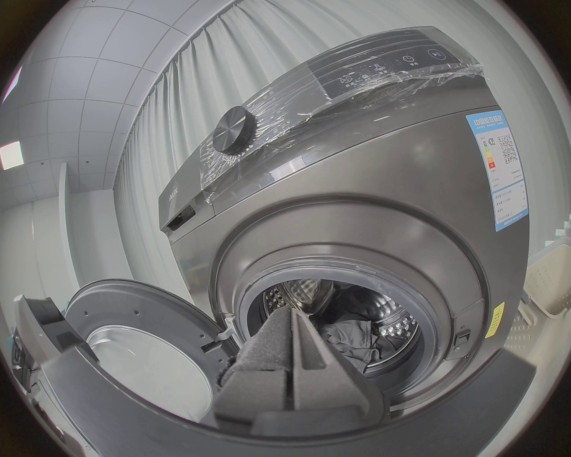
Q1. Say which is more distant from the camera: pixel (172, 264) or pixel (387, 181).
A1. pixel (172, 264)

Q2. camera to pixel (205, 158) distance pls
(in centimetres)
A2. 20.0 centimetres

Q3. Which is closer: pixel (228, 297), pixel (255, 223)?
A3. pixel (255, 223)

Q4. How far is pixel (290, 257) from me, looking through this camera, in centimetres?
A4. 18.5 centimetres

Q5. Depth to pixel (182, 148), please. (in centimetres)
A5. 95.4 centimetres

